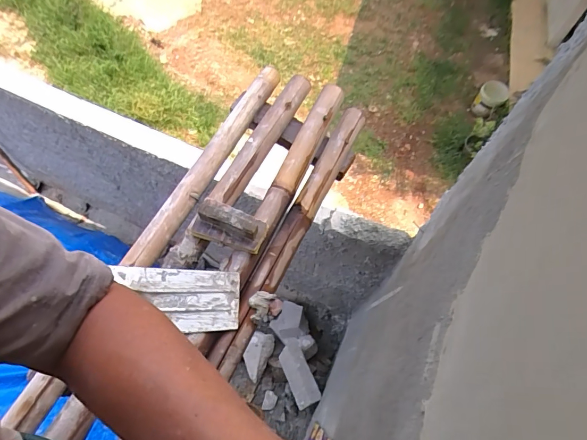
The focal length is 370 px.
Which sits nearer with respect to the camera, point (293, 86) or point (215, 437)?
point (215, 437)

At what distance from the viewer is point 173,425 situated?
204mm

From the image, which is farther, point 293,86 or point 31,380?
point 293,86

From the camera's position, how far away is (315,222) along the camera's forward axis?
135.0 cm

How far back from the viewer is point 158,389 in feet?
0.714

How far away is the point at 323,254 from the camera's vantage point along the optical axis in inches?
60.22

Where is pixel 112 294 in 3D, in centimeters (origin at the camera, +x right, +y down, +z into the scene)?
(-13.4, 5.5, 27.4)

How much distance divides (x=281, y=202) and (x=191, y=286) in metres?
0.195

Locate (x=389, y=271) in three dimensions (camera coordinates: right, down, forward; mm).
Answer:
(357, 193, 1377)

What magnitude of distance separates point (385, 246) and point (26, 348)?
3.720 ft

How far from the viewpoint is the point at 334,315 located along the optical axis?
2166 mm

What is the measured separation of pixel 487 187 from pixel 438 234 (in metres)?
0.245

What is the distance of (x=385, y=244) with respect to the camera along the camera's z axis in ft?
4.141

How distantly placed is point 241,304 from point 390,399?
0.343 metres

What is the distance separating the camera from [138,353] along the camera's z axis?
23.7 cm

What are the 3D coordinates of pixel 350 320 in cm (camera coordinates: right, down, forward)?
(31.8, 56.5, 207.4)

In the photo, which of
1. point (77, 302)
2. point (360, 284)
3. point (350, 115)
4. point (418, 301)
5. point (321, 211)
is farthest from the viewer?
point (360, 284)

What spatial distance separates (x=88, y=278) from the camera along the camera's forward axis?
0.260 meters

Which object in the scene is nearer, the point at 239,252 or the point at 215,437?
the point at 215,437

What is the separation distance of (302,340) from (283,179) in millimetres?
1564

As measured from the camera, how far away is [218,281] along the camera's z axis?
55.2 cm

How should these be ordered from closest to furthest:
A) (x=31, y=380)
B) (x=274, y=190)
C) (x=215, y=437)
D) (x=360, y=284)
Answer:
1. (x=215, y=437)
2. (x=31, y=380)
3. (x=274, y=190)
4. (x=360, y=284)

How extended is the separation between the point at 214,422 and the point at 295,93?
2.071ft
